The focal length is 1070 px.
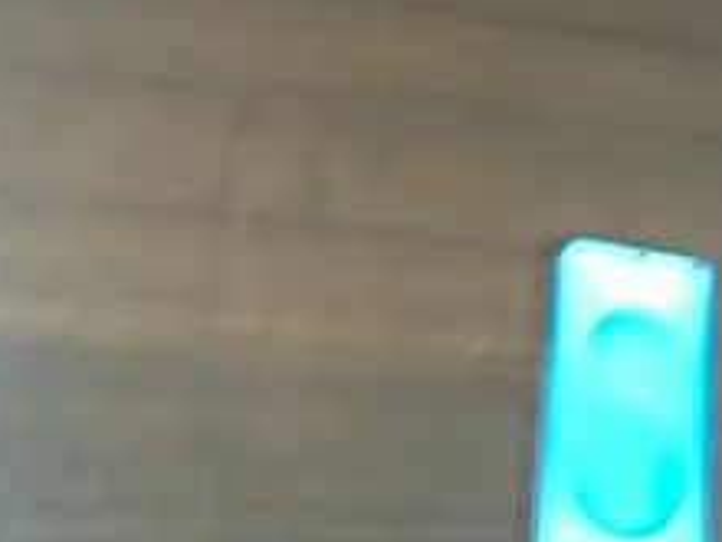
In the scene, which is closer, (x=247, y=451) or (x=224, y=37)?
(x=247, y=451)

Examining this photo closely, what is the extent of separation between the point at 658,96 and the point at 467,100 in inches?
3.54

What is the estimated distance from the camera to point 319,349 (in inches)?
16.18

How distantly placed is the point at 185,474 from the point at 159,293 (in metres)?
0.068

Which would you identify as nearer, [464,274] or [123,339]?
[123,339]

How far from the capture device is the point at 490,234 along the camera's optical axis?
0.440 meters

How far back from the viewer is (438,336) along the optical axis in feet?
1.386

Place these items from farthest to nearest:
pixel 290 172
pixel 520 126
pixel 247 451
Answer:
pixel 520 126 → pixel 290 172 → pixel 247 451

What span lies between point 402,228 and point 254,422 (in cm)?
9.9

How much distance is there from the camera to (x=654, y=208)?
1.508 feet

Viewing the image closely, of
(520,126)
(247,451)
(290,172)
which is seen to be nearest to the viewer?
(247,451)

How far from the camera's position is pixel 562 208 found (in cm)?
45.0

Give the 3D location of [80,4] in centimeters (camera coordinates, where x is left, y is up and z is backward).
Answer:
(10.9, 10.3, -42.9)

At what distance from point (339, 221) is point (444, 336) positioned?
6.2 centimetres

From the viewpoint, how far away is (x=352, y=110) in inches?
17.40

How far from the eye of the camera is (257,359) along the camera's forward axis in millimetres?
405

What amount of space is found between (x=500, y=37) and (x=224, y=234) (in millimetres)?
151

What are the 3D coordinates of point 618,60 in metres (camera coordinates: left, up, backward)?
(-0.115, 0.093, -0.476)

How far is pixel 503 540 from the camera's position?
405mm

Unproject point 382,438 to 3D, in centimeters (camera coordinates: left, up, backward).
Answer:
(-0.8, -6.5, -40.6)

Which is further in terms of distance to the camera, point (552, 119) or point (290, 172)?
point (552, 119)

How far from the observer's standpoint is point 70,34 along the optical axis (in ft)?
1.393
